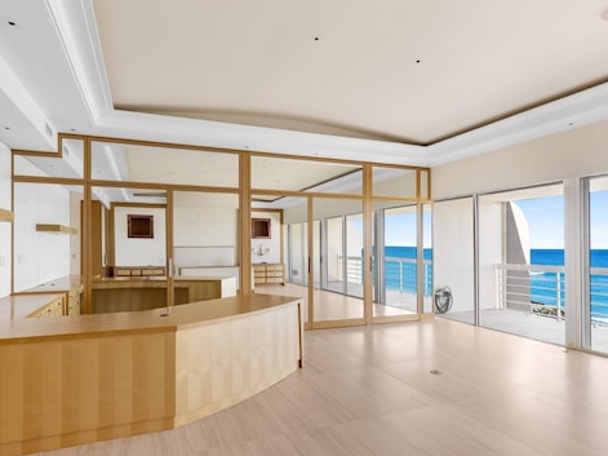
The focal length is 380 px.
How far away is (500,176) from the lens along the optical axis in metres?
6.03

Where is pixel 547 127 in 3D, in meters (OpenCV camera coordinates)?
(3.17, -1.31, 5.17)

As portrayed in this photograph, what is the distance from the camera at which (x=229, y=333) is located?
3.10 meters

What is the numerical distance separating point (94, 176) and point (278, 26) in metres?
4.04

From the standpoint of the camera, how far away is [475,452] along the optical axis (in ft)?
8.12

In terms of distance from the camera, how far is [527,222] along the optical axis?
24.9 feet

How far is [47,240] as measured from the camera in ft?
17.7

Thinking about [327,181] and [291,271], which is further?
[291,271]

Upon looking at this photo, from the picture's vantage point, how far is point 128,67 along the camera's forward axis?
386 cm

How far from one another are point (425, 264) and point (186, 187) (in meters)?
4.59

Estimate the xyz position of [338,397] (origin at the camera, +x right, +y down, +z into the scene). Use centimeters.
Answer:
(31, 151, 336)

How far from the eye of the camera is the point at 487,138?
5.85 m

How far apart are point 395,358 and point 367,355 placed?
0.34m

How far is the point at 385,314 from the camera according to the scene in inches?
273

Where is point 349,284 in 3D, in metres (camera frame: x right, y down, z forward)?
(1.14, 1.47, 9.78)

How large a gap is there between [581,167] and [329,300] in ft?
17.1

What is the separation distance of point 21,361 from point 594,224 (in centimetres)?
613

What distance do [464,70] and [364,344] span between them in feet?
11.6

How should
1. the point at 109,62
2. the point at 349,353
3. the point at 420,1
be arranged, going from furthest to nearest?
1. the point at 349,353
2. the point at 109,62
3. the point at 420,1

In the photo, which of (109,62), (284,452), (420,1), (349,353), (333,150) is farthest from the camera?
(333,150)

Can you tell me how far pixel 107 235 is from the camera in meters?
5.65

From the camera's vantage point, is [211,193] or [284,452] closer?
[284,452]

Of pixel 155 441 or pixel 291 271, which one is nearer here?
pixel 155 441
